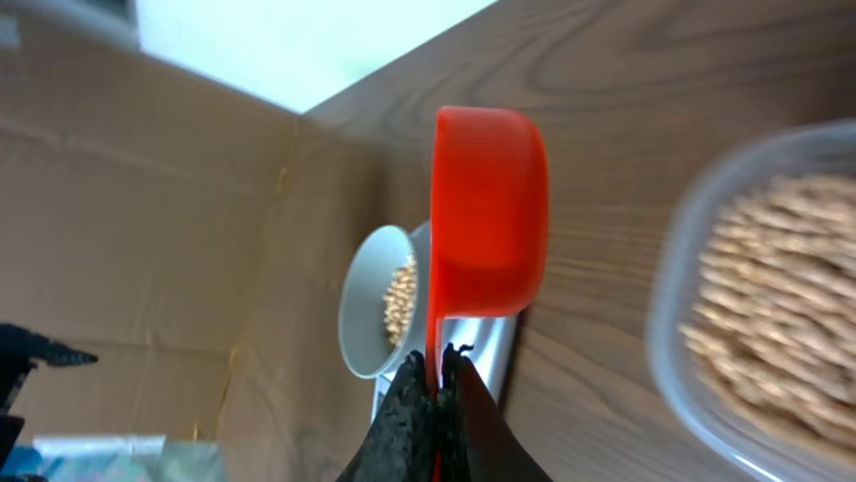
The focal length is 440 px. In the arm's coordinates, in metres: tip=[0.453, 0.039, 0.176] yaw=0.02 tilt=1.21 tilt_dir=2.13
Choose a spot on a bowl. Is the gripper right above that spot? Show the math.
Bowl: at (809, 149)
Spot straight below the gripper: (680, 430)
Error right in the picture ~ 0.067 m
Error up in the picture ~ 0.082 m
Picture right, in the arm's axes = (cos(yaw), sin(yaw)) = (cos(0.02), sin(0.02)) = (1.000, 0.020)
Picture up, in the arm's axes = (-sin(yaw), cos(yaw)) = (-0.020, 1.000)
Move = error right * picture right + error up * picture up = 0.067 * (1.000, 0.020) + 0.082 * (-0.020, 1.000) = (0.065, 0.083) m
New position = tip + move = (0.453, 0.039) + (0.065, 0.083) = (0.518, 0.122) m
Distance to move = sqrt(0.065**2 + 0.083**2) = 0.105 m
Lined up (within 0.02 m)? 0.105 >= 0.02, so no
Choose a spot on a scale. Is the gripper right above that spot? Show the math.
Scale: at (486, 334)
Spot straight below the gripper: (680, 430)
Error right in the picture ~ -0.140 m
Error up in the picture ~ 0.076 m
Picture right, in the arm's axes = (cos(yaw), sin(yaw)) = (cos(0.02), sin(0.02)) = (1.000, 0.020)
Picture up, in the arm's axes = (-sin(yaw), cos(yaw)) = (-0.020, 1.000)
Move = error right * picture right + error up * picture up = -0.140 * (1.000, 0.020) + 0.076 * (-0.020, 1.000) = (-0.142, 0.073) m
New position = tip + move = (0.453, 0.039) + (-0.142, 0.073) = (0.311, 0.112) m
Distance to move = sqrt((-0.142)**2 + 0.073**2) = 0.160 m
Lined up (within 0.02 m)? 0.160 >= 0.02, so no
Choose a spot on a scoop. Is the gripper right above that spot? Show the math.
Scoop: at (488, 182)
Spot straight below the gripper: (680, 430)
Error right in the picture ~ 0.023 m, ignoring height (the point only appears left of the landing spot because of the viewpoint)
Error up in the picture ~ 0.045 m
Picture right, in the arm's axes = (cos(yaw), sin(yaw)) = (cos(0.02), sin(0.02)) = (1.000, 0.020)
Picture up, in the arm's axes = (-sin(yaw), cos(yaw)) = (-0.020, 1.000)
Move = error right * picture right + error up * picture up = 0.023 * (1.000, 0.020) + 0.045 * (-0.020, 1.000) = (0.022, 0.045) m
New position = tip + move = (0.453, 0.039) + (0.022, 0.045) = (0.475, 0.084) m
Distance to move = sqrt(0.022**2 + 0.045**2) = 0.050 m
Lined up (within 0.02 m)? 0.050 >= 0.02, so no
